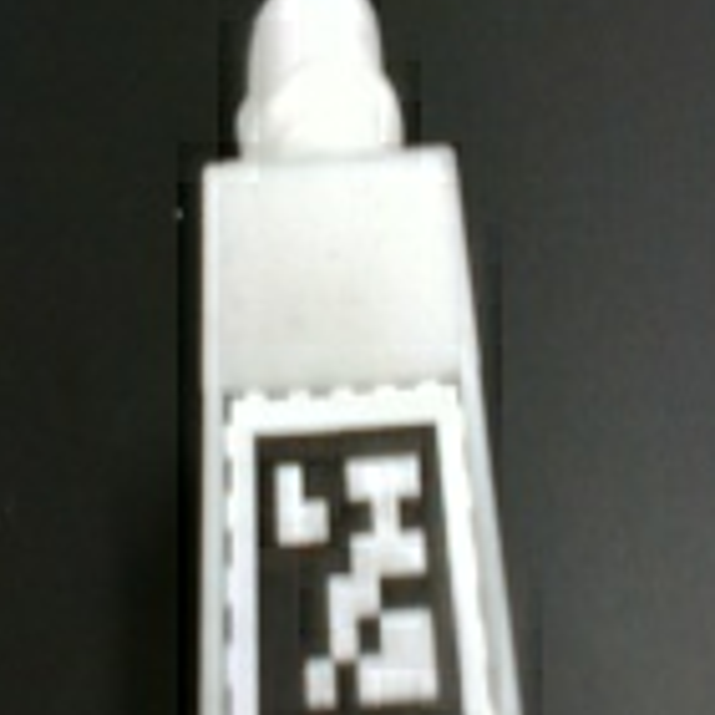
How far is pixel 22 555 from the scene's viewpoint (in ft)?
0.37

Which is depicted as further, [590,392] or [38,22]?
[38,22]

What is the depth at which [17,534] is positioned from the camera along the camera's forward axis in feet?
0.38

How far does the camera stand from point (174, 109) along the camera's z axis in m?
0.14

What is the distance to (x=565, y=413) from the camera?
124 millimetres

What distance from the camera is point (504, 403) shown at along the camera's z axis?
0.406 feet

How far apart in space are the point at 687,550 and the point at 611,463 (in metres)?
0.01

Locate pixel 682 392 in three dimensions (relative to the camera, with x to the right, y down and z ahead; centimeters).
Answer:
(4.9, 0.3, 12.5)

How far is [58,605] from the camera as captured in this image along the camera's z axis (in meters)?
0.11

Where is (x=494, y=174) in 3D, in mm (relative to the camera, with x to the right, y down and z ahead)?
(23, -18, 140)

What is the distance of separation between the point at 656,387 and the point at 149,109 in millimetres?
90

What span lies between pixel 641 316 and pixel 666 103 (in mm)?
28

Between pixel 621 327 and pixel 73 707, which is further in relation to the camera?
pixel 621 327

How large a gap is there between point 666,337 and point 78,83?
0.10 m

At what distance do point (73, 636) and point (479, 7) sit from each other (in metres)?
0.10

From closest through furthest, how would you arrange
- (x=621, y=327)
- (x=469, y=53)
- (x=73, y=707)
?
(x=73, y=707) → (x=621, y=327) → (x=469, y=53)

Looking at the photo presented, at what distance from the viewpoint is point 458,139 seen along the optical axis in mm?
142

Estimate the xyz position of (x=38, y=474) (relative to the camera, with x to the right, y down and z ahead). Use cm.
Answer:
(-4.8, 1.0, 11.8)

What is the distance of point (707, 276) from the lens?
0.436 ft

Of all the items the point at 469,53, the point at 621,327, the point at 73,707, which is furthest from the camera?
the point at 469,53

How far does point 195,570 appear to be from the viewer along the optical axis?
11.3 cm

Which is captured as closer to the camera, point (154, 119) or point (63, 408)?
point (63, 408)

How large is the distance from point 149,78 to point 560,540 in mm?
86
